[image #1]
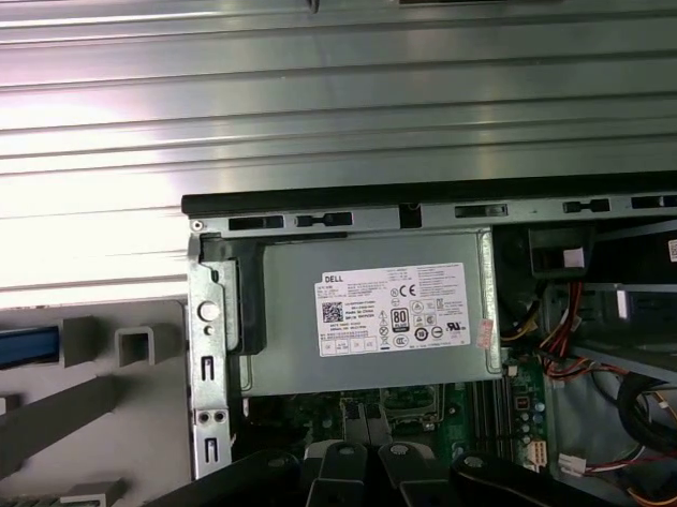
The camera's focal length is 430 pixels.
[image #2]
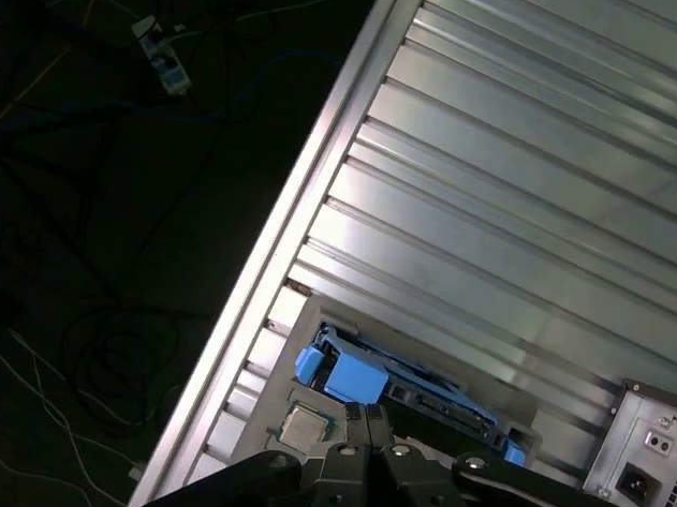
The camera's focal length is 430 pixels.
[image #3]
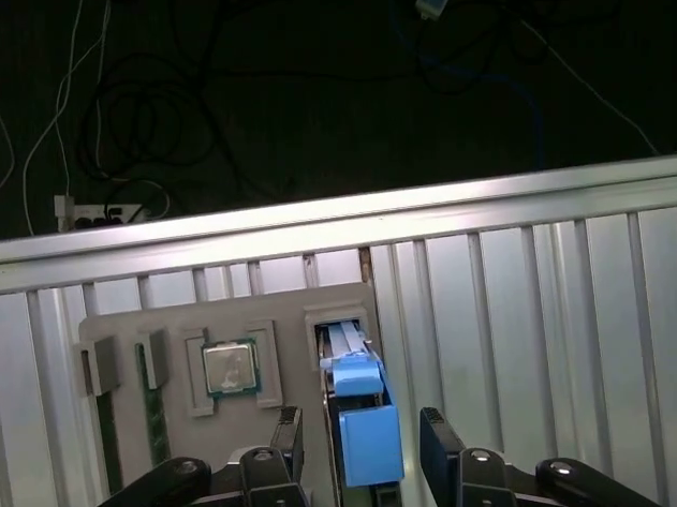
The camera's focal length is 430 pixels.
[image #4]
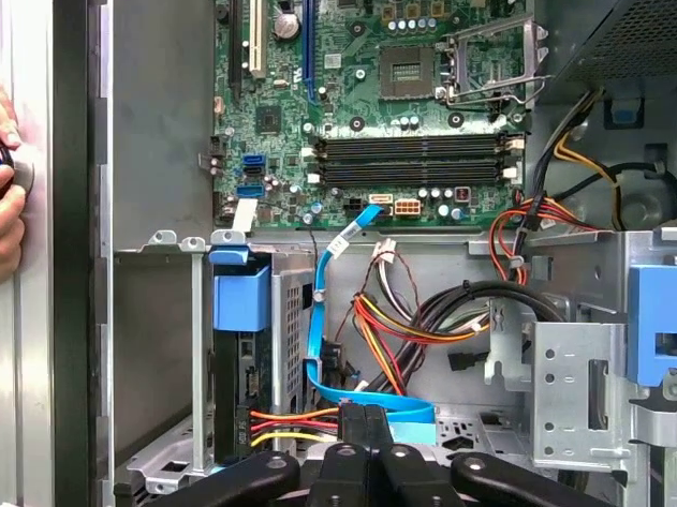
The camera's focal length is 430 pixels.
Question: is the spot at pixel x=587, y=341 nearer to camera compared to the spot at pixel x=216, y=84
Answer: yep

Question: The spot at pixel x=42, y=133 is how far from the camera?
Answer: 40.4 cm or so.

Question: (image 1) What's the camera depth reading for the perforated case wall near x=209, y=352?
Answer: It's about 19.8 cm away.

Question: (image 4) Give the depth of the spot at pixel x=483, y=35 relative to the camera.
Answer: Its depth is about 30.9 cm.

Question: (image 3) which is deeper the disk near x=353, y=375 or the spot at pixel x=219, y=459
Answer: The spot at pixel x=219, y=459, it's more distant.

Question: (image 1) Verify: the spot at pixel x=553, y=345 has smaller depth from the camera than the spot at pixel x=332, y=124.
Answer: yep

